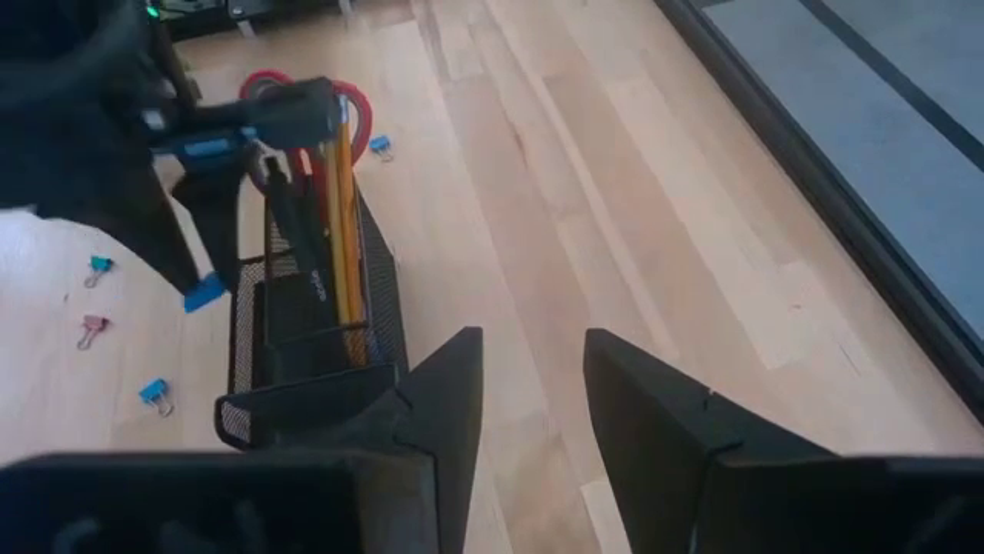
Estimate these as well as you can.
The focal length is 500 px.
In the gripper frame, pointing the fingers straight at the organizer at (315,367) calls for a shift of 11.4 cm left and 9.9 cm down.
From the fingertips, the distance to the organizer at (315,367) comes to 22.3 cm.
